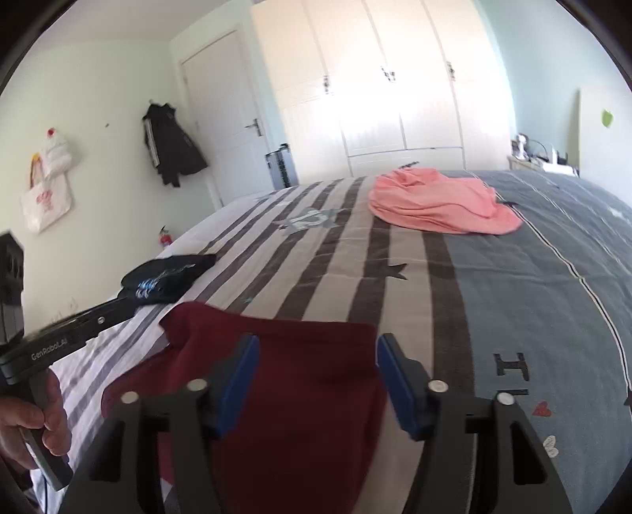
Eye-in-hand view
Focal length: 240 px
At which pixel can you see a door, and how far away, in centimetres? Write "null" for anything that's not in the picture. (221, 127), 208 cm
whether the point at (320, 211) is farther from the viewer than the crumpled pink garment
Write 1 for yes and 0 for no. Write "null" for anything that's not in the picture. 1
